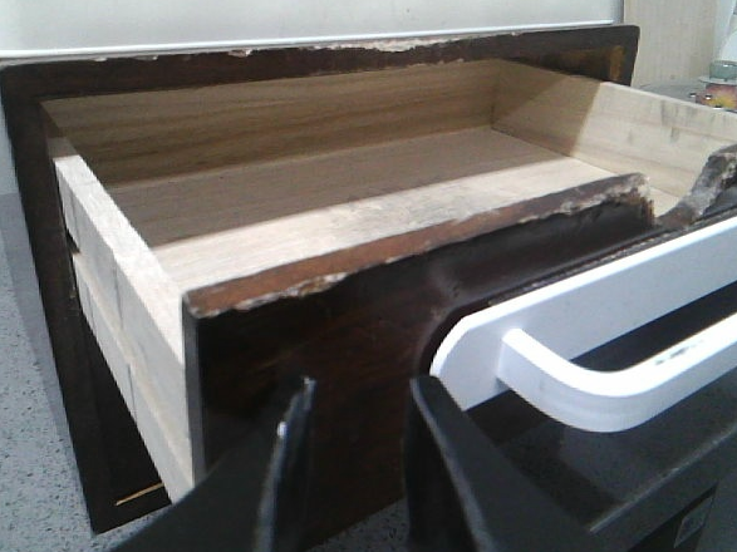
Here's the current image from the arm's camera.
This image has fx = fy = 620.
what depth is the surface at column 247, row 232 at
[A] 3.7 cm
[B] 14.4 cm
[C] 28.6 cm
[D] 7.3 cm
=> [C] 28.6 cm
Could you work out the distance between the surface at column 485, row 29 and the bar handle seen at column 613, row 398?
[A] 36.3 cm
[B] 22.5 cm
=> [B] 22.5 cm
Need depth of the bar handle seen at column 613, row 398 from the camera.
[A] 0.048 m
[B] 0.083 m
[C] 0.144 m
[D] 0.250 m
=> [C] 0.144 m
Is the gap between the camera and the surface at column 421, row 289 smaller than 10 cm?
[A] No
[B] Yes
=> [A] No
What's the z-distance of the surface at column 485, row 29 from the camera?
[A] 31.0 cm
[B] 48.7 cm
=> [A] 31.0 cm
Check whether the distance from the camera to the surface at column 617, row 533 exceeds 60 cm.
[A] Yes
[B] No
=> [B] No
